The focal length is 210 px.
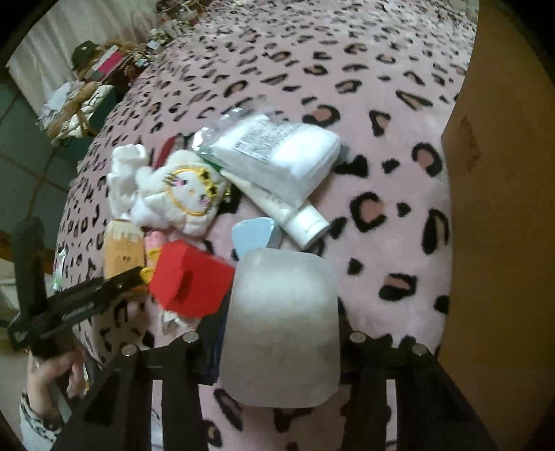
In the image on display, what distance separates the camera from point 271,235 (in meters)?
0.164

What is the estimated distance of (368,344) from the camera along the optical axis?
0.075 meters

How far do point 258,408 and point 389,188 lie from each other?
21.9 cm

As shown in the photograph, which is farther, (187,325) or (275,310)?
(187,325)

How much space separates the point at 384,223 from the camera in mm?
153

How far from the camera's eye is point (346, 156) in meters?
0.176

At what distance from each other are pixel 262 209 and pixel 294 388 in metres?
0.135

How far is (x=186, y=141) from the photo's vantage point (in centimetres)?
25.2

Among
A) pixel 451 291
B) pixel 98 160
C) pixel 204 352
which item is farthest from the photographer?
pixel 98 160

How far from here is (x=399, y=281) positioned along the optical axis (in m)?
0.140

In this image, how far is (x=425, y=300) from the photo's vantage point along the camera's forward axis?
0.130 metres

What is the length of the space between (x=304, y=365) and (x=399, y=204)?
0.142 metres

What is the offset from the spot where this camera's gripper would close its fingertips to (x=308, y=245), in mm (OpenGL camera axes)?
(25, 31, -33)

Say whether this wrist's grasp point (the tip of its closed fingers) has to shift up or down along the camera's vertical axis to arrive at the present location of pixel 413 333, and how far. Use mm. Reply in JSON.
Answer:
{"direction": "down", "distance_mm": 36}

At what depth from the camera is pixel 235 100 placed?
0.800 ft

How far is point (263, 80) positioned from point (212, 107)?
8.3 cm

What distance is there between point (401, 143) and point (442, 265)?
0.114 meters

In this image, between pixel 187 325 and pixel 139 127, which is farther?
pixel 139 127

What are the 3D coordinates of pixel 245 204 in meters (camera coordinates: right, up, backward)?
(-0.026, 0.032, -0.196)

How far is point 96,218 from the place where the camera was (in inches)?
12.09

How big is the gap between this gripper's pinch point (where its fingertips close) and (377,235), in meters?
0.092

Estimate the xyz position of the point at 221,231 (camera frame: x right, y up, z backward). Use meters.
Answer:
(-0.049, 0.007, -0.197)

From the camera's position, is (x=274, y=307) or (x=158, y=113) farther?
(x=158, y=113)

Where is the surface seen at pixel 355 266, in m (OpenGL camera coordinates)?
(0.062, -0.021, -0.154)

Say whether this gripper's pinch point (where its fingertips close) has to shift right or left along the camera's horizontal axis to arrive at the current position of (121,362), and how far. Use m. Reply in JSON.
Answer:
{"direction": "left", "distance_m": 0.062}

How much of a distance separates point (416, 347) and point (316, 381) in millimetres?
45

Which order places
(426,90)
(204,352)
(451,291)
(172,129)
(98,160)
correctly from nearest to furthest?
(204,352) → (451,291) → (426,90) → (172,129) → (98,160)
